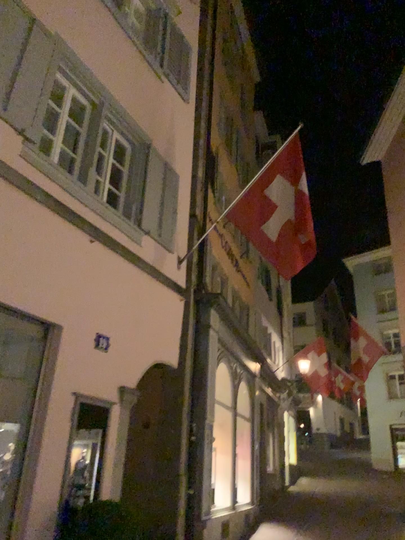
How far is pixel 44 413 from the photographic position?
12.3ft

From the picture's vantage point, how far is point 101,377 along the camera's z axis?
14.5 ft

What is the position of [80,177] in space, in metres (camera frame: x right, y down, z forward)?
(-1.27, -0.91, 4.73)

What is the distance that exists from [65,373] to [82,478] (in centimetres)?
94

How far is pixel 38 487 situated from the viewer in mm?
3549

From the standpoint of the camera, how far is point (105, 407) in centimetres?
440

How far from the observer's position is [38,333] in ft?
13.5

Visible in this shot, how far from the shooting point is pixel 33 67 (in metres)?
4.15

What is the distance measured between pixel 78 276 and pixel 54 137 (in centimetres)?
136

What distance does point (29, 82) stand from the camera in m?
4.07

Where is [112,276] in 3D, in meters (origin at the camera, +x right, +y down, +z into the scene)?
(-0.96, 0.13, 4.81)

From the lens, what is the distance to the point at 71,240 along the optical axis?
4340mm

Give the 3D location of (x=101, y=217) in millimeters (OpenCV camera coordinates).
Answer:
(-1061, -497, 4773)

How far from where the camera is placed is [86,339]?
4312 millimetres
